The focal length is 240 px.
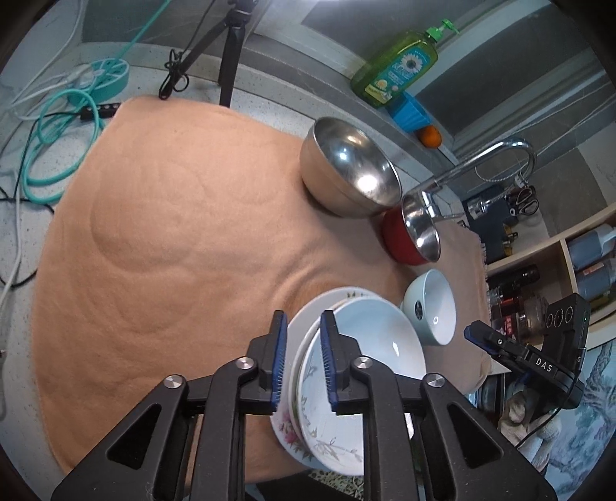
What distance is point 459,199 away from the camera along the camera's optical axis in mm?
673

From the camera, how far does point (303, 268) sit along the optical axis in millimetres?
249

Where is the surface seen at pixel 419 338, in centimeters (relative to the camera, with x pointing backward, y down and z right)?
(-26.1, 10.5, 14.5)

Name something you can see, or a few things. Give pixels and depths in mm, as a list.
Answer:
- orange cloth (162,239): 180 mm
- flowered plate (283,420): 157 mm

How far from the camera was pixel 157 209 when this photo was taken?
0.604ft

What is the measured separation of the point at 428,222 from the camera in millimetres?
348

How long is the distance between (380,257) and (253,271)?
0.187 metres

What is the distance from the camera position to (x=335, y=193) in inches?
9.37

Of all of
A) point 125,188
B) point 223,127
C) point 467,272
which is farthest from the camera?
point 467,272

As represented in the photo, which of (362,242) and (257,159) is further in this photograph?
(362,242)

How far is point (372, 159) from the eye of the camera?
30.6cm

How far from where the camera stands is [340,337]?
4.03 inches

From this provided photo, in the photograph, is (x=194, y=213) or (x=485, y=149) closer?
(x=194, y=213)

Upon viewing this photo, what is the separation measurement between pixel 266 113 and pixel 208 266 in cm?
30.7

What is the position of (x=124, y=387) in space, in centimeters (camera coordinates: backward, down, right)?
(-12.2, 10.3, -14.0)

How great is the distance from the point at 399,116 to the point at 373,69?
138 mm

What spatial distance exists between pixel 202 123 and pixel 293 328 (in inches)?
9.98

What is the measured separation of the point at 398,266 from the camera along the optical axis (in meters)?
0.336
